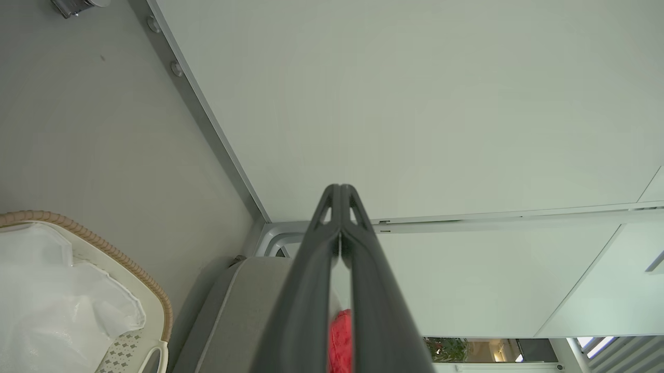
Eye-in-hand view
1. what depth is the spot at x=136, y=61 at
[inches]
21.1 in or so.
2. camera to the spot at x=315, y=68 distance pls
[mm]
It's 553 mm away.
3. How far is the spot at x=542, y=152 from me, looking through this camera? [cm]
The camera is 60.7 cm from the spot at x=542, y=152.
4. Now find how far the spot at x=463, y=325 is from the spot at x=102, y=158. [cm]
142.8 cm or so.
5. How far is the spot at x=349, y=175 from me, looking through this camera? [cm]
I'd estimate 72.1 cm.
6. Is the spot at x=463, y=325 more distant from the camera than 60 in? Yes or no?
no
